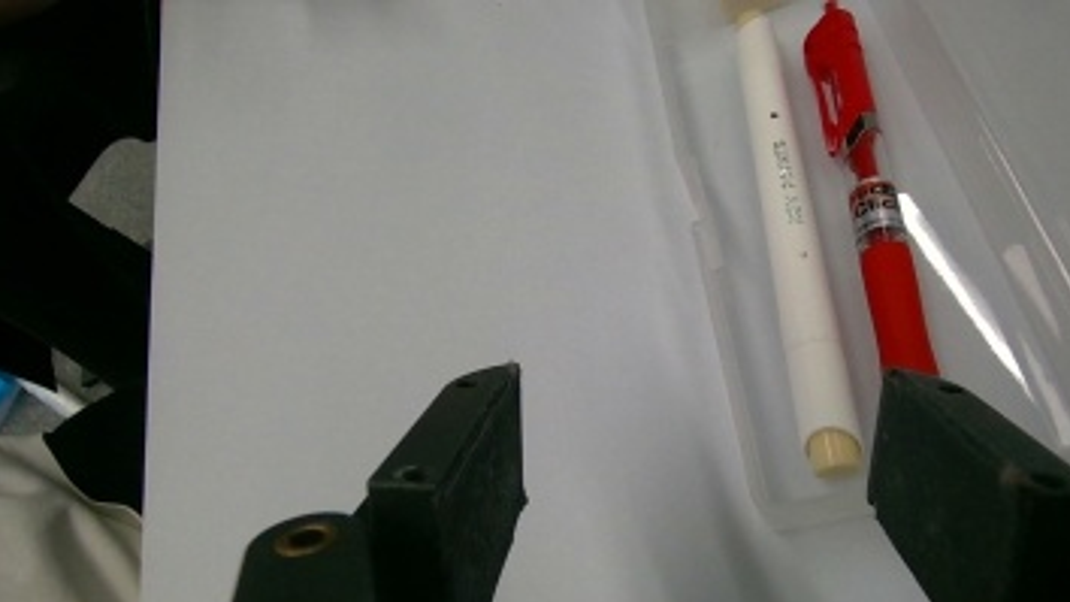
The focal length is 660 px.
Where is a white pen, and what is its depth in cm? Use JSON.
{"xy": [829, 425], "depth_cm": 13.6}
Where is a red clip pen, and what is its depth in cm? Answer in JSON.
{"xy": [832, 46], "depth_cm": 18.6}
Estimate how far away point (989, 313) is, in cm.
15.0
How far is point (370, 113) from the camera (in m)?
0.25
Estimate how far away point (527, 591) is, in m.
0.15
